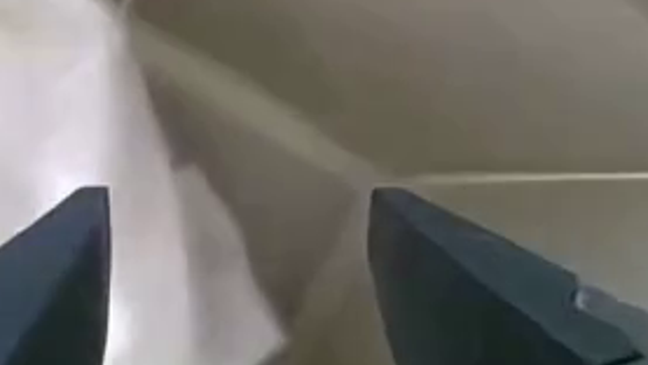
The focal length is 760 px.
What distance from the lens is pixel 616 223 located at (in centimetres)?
23.5

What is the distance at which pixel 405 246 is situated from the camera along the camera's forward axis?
9.6cm

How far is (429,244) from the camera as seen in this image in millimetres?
91

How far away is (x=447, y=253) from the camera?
8.7 centimetres

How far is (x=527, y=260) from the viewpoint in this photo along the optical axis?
0.286 ft

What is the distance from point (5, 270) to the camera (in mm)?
74
